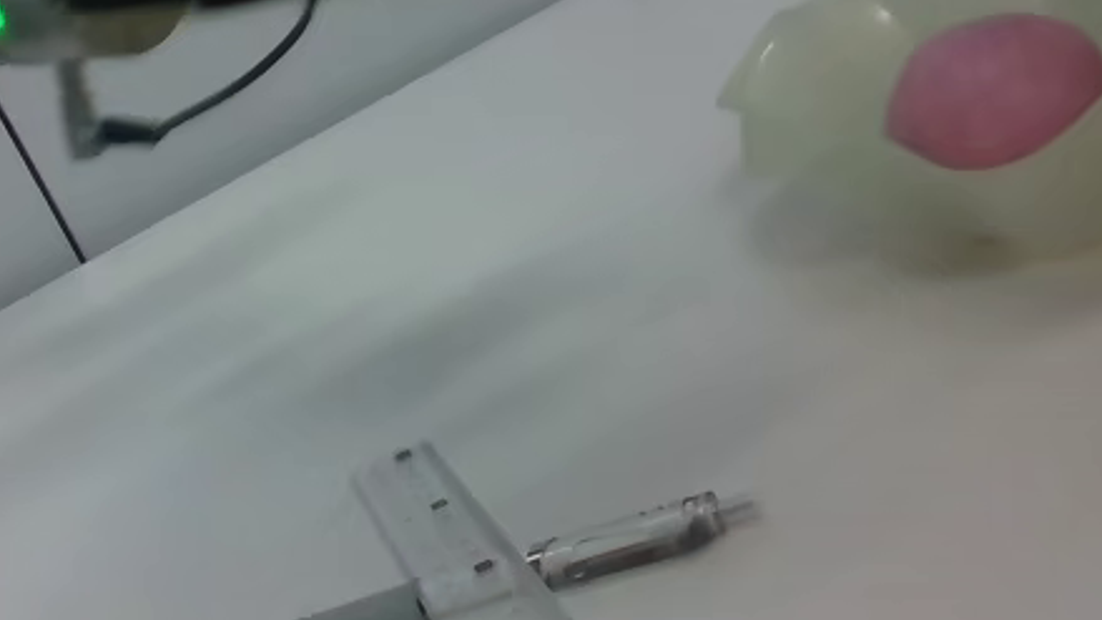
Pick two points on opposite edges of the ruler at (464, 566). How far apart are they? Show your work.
Real size: about 3.1 cm
Endpoints: (420, 595), (508, 538)
Apparent size = sqrt((508 - 420)^2 + (595 - 538)^2) = 105 px
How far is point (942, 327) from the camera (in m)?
0.45
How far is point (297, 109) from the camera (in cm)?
90.5
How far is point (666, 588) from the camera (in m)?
0.40
